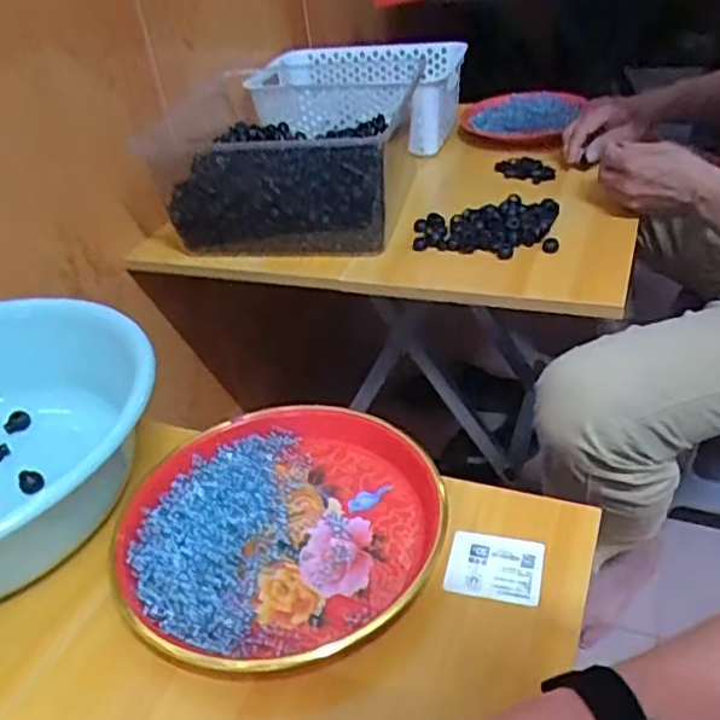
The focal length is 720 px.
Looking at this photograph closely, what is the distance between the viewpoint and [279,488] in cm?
52.6

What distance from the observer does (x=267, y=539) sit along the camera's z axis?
49.0 cm

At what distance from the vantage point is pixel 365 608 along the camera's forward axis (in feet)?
1.453

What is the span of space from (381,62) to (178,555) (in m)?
0.763

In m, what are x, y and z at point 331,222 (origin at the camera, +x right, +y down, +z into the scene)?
(-0.030, -0.146, 0.774)

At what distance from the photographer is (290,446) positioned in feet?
1.840

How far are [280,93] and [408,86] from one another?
190 mm

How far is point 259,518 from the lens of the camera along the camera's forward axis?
49.9 cm

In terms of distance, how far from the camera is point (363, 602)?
0.448 metres

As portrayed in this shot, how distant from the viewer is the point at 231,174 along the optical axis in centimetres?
78.7

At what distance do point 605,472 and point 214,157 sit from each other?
529mm

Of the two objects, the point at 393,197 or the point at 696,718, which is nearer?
the point at 696,718

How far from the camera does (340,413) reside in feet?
1.797

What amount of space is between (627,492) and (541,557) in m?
0.261

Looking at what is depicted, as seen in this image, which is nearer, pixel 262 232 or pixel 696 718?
pixel 696 718

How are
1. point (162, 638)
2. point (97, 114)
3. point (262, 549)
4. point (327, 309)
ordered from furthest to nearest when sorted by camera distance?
point (327, 309)
point (97, 114)
point (262, 549)
point (162, 638)

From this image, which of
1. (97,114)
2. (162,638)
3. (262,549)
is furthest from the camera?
(97,114)

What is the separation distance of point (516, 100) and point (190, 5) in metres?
0.435

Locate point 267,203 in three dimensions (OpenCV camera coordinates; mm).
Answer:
(-100, -170, 787)

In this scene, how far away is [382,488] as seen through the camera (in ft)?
1.705

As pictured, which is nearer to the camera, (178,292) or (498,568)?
(498,568)

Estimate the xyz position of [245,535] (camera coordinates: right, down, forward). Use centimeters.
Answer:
(-7.6, 11.8, 48.5)

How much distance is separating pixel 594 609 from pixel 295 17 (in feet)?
3.054
